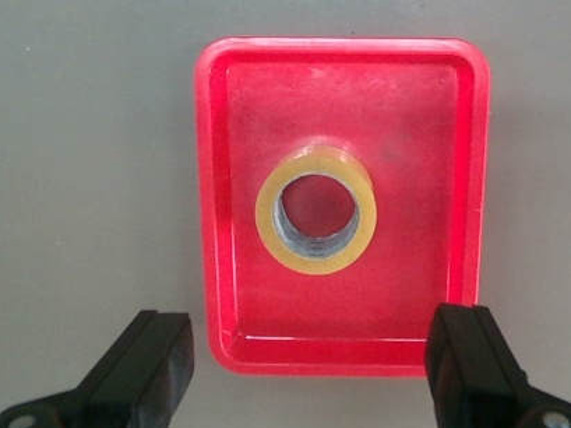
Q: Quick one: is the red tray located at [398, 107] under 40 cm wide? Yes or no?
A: Yes
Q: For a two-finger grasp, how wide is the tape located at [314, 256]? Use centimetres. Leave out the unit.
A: 11.1
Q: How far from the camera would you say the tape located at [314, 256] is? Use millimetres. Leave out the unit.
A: 502
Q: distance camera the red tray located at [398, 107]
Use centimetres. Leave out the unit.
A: 51.6
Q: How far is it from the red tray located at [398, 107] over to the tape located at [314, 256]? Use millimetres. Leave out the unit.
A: 161
